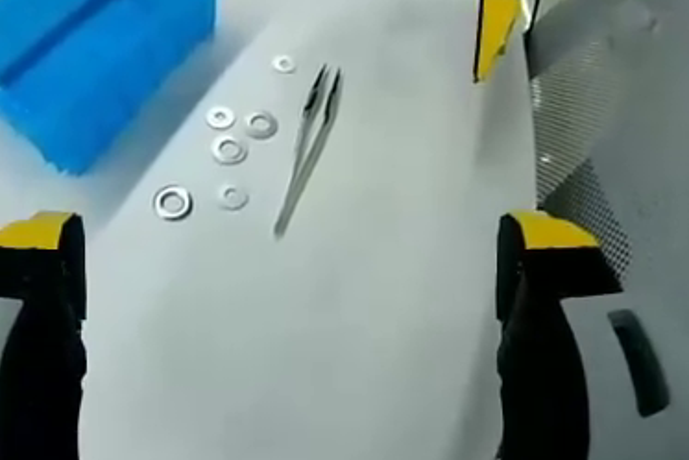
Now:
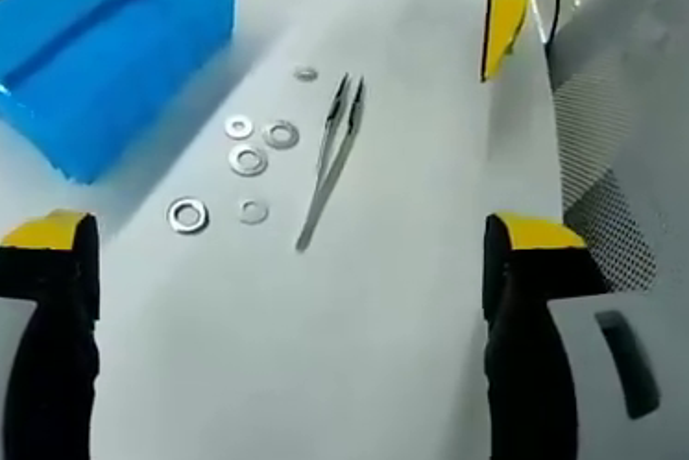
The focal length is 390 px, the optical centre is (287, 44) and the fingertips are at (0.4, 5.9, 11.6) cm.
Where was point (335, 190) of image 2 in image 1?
[311, 177]
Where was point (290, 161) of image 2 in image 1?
[269, 150]
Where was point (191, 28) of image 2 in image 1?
[174, 25]
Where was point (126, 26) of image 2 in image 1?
[112, 23]
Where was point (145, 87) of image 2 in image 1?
[130, 83]
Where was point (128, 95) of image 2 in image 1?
[114, 90]
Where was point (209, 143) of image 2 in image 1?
[192, 133]
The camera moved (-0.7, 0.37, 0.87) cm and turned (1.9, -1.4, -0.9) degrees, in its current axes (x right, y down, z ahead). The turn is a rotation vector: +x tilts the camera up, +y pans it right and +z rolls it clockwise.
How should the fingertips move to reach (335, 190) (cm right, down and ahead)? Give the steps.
Same point in image 1: (311, 177)
Lens distortion: small
With the camera's turn undone = (311, 177) rotated by (-1.9, 1.4, 0.9) degrees = (319, 192)
Parallax in x = 319 - 335 = -16 px
Pixels from centre = 319 - 287 = 32 px
Depth = (focal length * move right - pixels from centre * move ahead) / parallax = (390 * (-0.7) - 32 * 0.87) / (-16) = (-273 - 27.84) / (-16) = -300.84 / (-16) = 18.8 cm
Right of the camera ≈ 2.5 cm
Down from the camera ≈ 7.4 cm
From the fingertips = (right, down, depth) - fingertips = (2.5, 7.4, 18.8) - (0.4, 5.9, 11.6) = (2.1, 1.5, 7.2) cm
If I closed now, would that point be between the fingertips? no
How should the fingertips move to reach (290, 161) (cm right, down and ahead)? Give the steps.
Same point in image 1: (269, 150)
Lens distortion: too large to triangulate
Depth by eye ≈ 19.9 cm
Right of the camera ≈ 0.2 cm
Down from the camera ≈ 6.2 cm
From the fingertips = (right, down, depth) - fingertips = (0.2, 6.2, 19.9) - (0.4, 5.9, 11.6) = (-0.2, 0.3, 8.3) cm
If I closed now, would that point be between the fingertips? no
